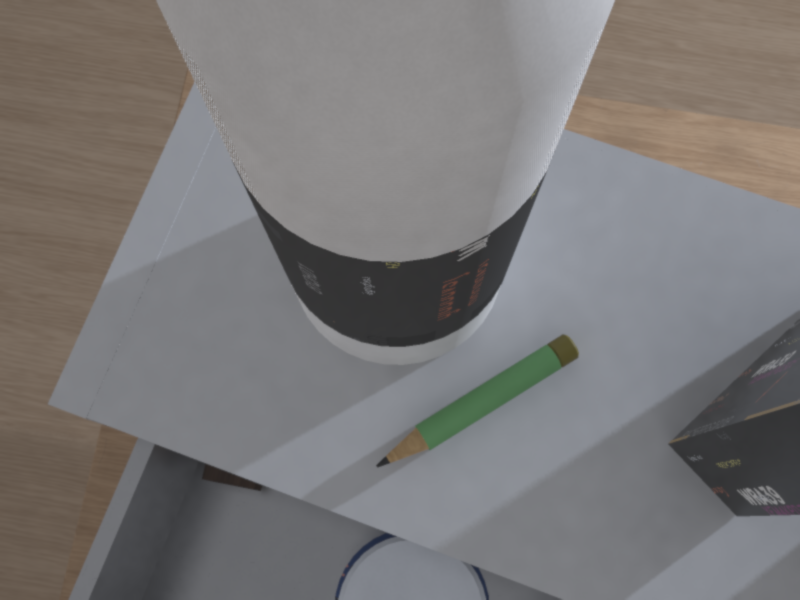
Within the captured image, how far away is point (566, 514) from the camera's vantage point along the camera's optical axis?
37.1cm

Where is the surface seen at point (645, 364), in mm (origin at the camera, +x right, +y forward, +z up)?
(100, 384, -26)

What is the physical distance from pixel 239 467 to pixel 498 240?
0.17m

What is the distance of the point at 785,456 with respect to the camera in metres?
0.28

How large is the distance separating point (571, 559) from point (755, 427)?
10.9 cm

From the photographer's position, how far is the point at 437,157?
0.17m

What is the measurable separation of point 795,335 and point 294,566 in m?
0.28

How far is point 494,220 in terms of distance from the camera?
0.743 ft

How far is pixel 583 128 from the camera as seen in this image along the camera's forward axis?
3.359 feet

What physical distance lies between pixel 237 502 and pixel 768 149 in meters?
0.75

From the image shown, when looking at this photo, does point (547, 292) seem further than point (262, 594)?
No

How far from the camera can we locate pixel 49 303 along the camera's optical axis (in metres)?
1.88

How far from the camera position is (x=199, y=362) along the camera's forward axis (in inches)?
15.18

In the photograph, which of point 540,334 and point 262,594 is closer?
point 540,334

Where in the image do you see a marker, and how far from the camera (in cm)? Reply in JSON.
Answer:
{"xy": [485, 398], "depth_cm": 37.0}

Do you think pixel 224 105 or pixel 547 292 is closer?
pixel 224 105

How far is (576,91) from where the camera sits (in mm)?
192

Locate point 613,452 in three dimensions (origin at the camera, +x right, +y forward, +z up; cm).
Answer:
(8.5, 37.6, -6.1)
